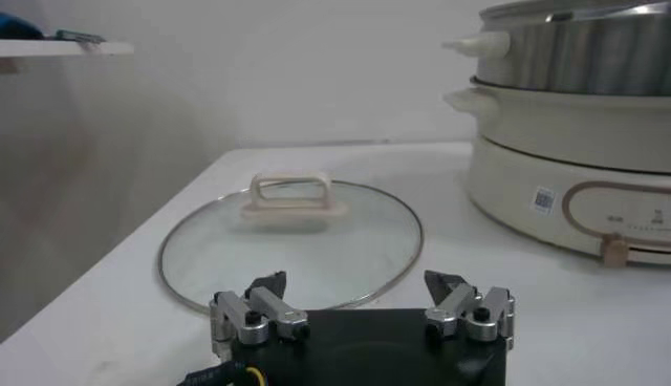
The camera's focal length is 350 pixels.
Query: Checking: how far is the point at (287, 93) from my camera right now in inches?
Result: 27.0
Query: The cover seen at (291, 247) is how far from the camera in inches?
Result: 14.2
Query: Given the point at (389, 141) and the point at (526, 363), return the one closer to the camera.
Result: point at (526, 363)
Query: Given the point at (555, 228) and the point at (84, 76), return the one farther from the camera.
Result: point at (84, 76)
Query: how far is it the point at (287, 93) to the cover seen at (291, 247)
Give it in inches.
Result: 16.4
